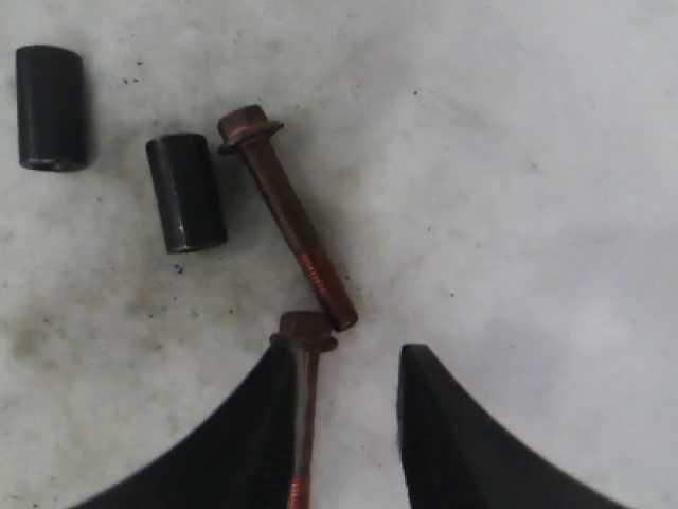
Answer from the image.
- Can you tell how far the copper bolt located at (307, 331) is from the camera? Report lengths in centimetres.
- Approx. 15.6 cm
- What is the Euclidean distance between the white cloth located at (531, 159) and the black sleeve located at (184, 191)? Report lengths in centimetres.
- Approx. 11.2 cm
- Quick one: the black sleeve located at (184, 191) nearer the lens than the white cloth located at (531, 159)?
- Yes
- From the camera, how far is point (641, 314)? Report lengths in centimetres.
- Approx. 17.6 cm
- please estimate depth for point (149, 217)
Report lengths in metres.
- Approx. 0.162 m
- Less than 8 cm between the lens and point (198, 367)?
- No
